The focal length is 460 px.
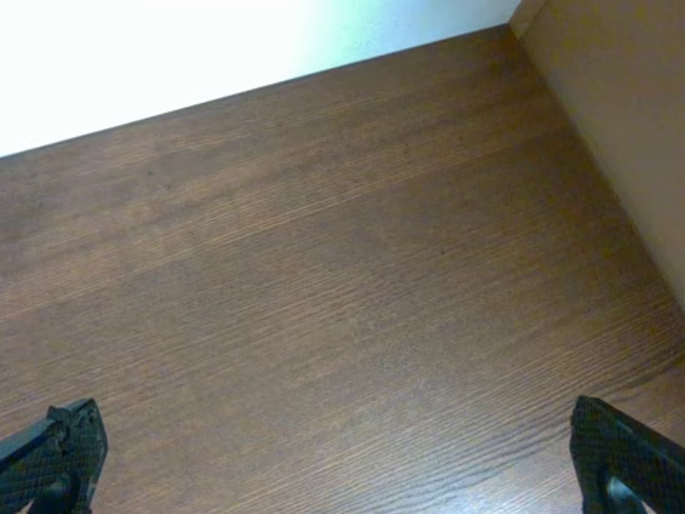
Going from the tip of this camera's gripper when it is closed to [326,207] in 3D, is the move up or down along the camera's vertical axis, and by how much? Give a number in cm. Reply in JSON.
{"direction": "up", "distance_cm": 8.2}

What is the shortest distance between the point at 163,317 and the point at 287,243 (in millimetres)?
127

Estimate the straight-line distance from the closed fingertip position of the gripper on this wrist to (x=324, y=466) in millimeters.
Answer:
311

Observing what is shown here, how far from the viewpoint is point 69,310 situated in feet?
1.248

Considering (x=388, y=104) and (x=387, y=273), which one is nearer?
(x=387, y=273)

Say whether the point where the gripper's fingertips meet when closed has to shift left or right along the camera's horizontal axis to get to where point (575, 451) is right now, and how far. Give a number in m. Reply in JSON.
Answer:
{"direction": "right", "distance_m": 0.051}

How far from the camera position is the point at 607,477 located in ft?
0.277

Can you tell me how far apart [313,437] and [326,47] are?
1.216 feet

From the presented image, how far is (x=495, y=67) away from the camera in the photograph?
1.765 feet

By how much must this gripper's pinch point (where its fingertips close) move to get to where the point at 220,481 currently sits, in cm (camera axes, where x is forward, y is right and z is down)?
(26.4, -9.3, 14.2)

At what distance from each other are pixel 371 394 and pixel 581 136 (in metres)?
0.374

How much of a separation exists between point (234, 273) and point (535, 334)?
11.26 inches

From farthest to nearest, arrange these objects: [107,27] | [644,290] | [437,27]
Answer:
1. [437,27]
2. [644,290]
3. [107,27]

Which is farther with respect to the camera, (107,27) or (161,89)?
(161,89)

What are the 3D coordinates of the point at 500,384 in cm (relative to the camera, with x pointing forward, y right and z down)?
(42.0, 14.1, 11.5)

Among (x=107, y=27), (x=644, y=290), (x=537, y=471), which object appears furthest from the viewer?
(x=644, y=290)

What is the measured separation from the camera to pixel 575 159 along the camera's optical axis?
1.693ft

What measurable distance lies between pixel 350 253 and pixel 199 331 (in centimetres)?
15.3

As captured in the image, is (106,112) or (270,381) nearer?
(270,381)

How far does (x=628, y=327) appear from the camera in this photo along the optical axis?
0.460m

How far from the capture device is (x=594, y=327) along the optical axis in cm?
45.4

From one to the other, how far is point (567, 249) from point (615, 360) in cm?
11.5

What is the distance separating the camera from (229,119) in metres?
0.461

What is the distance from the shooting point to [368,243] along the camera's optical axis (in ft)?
1.455

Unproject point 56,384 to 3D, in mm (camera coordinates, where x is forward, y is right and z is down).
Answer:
(361, -230, 103)

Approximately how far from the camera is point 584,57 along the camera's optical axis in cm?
49.5

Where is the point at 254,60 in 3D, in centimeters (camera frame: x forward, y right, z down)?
(44.0, -8.5, -18.8)
